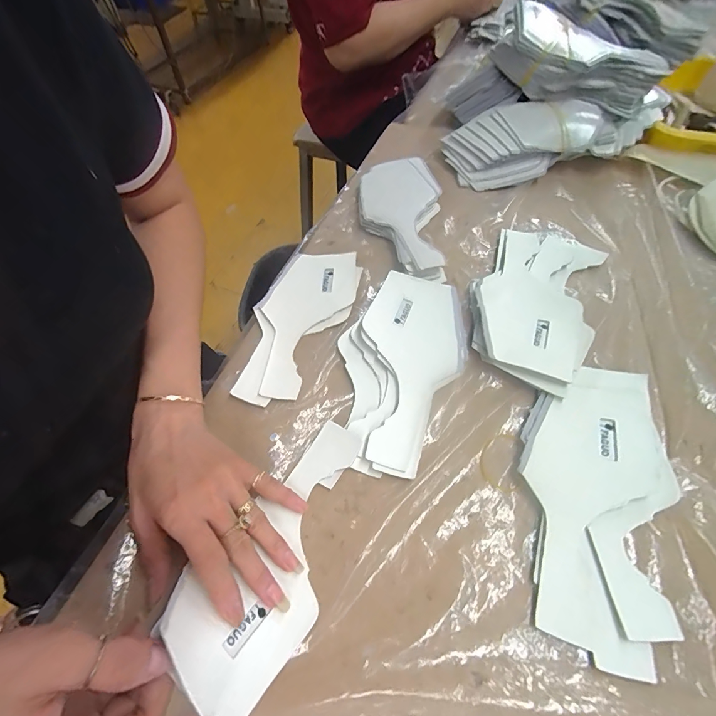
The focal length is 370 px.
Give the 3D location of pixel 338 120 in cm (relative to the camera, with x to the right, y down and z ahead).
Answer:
(-4.2, -50.8, 79.4)

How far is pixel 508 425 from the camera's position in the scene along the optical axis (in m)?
0.321

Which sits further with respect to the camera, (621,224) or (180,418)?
(621,224)

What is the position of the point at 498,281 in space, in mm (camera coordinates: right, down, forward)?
(146, -80, 389)

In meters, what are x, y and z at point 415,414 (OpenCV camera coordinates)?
(0.050, 0.049, 0.322)

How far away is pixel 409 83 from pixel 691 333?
2.171 ft

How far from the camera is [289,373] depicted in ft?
1.163

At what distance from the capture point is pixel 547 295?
0.373 m

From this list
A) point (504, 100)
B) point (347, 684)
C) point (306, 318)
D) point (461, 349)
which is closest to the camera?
point (347, 684)

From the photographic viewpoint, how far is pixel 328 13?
656 millimetres

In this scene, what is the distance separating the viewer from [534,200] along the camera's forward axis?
47.2 cm

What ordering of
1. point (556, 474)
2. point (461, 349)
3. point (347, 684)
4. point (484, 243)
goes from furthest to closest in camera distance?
point (484, 243) → point (461, 349) → point (556, 474) → point (347, 684)

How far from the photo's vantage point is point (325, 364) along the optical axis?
35.7 cm

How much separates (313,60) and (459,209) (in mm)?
557

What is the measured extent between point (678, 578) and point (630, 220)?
13.95 inches

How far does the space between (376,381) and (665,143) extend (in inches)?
19.21

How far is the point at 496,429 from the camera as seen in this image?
12.59 inches

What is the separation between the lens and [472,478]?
298mm

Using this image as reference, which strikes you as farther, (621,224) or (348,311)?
(621,224)

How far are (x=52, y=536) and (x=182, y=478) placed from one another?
0.448ft

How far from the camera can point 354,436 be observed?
308 millimetres

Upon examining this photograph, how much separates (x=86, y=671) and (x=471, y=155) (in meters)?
0.587

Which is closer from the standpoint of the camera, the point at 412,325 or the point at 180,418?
the point at 180,418
